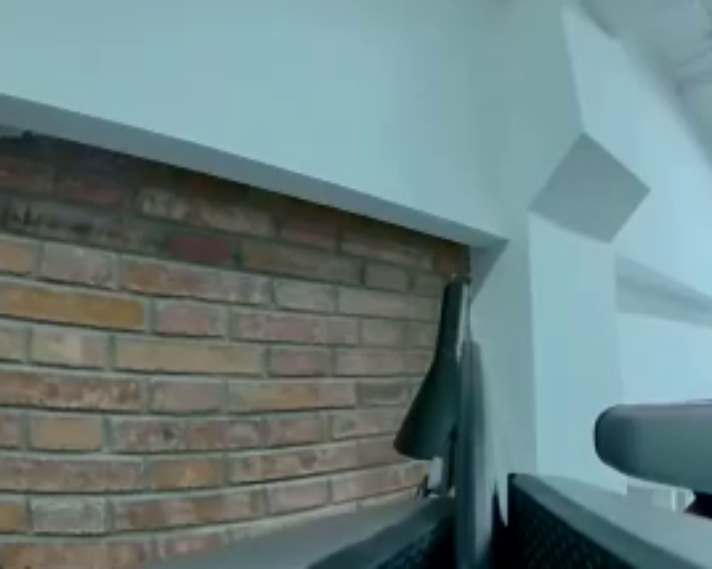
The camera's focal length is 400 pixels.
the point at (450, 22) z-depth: 84.6cm
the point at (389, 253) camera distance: 83.6cm
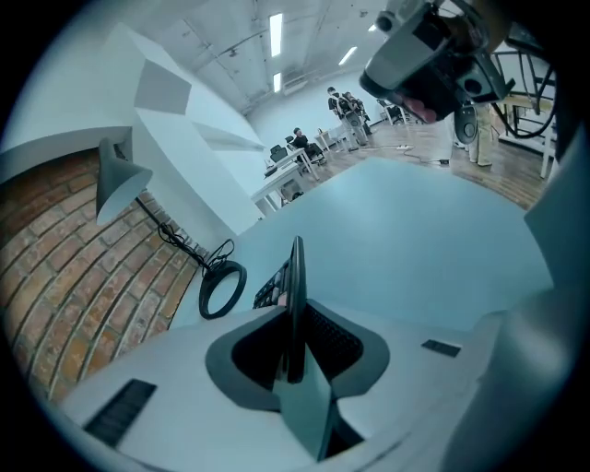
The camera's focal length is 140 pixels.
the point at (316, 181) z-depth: 302.4cm
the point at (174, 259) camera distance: 42.6cm
